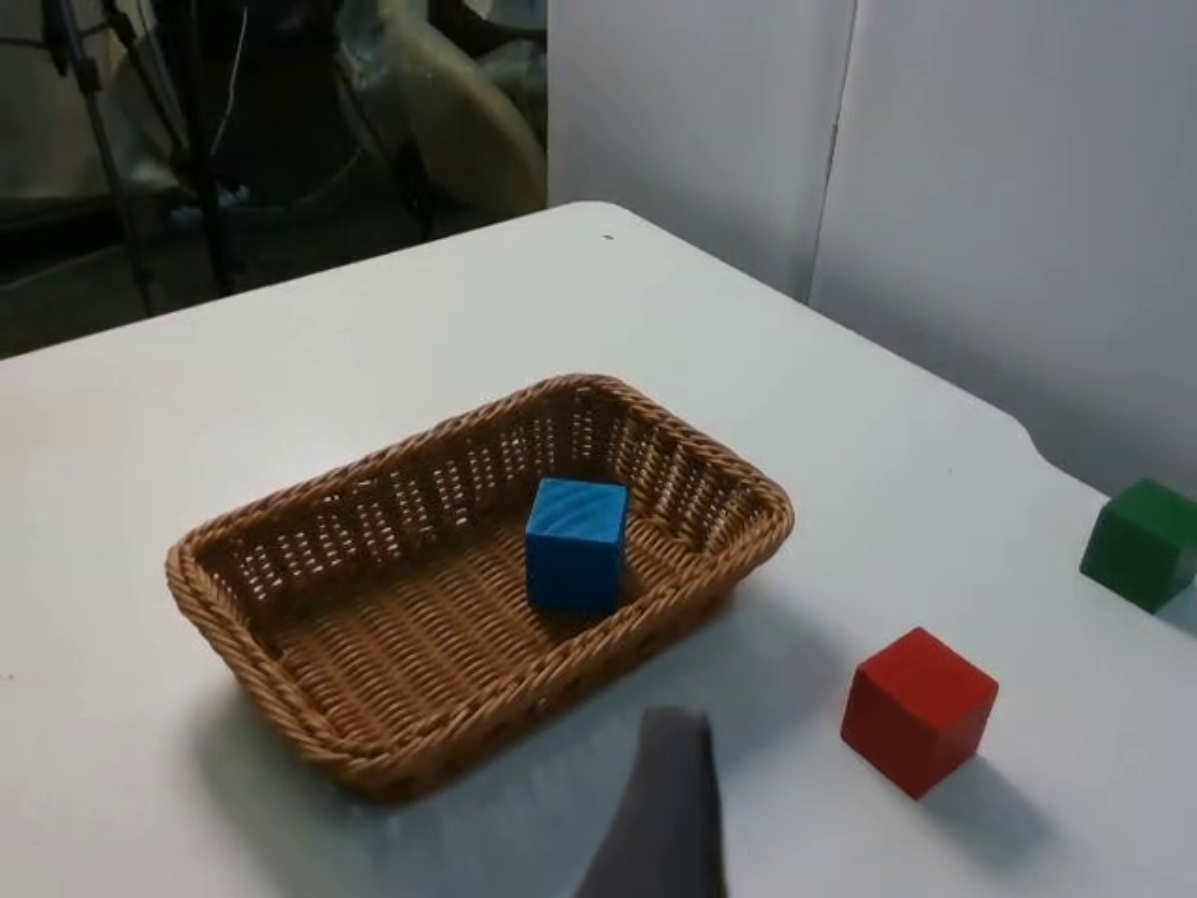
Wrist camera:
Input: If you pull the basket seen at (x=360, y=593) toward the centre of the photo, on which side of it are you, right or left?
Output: Right.
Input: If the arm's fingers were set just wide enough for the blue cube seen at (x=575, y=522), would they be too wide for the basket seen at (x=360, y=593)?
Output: No.
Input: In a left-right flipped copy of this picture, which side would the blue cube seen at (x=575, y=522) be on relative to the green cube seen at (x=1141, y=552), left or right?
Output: Right.
